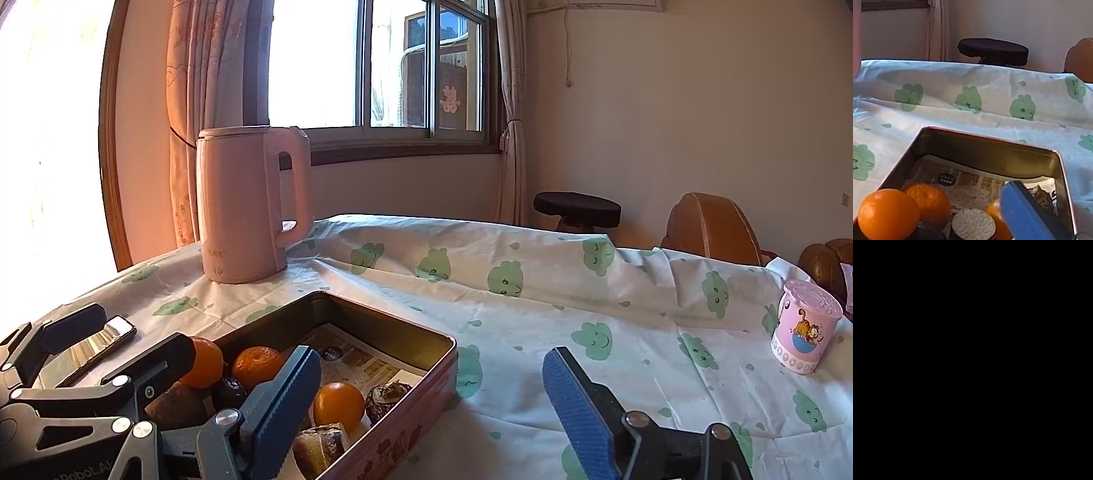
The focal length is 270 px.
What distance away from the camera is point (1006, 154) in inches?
11.21

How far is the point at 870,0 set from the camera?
150.8 centimetres

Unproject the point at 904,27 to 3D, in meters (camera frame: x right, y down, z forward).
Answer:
(-0.508, -0.715, 1.958)

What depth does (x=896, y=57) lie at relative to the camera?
1.95 meters

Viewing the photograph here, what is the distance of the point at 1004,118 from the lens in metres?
0.42

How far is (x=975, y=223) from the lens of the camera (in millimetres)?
190

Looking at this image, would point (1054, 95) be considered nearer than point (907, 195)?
No

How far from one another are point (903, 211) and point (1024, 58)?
2.11 m

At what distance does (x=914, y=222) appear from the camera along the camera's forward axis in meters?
0.16

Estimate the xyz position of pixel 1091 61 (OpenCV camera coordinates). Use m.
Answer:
(0.744, -0.330, 1.519)

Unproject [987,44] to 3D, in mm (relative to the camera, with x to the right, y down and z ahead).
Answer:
(143, -619, 2214)

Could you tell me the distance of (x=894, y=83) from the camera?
1.390 ft

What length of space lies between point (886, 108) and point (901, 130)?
0.06 m

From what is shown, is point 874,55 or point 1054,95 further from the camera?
point 874,55

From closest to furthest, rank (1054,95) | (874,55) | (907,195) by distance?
(907,195) < (1054,95) < (874,55)

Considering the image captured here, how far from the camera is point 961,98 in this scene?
17.29 inches

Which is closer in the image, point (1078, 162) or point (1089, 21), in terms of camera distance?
point (1078, 162)

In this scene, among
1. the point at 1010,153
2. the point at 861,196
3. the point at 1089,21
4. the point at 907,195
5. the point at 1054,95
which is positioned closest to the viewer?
the point at 907,195

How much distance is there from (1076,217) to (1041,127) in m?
0.20

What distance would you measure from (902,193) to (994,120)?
0.895 ft

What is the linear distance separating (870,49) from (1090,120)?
150.7cm

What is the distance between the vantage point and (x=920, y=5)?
212.9 centimetres

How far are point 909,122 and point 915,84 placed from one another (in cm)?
9.2
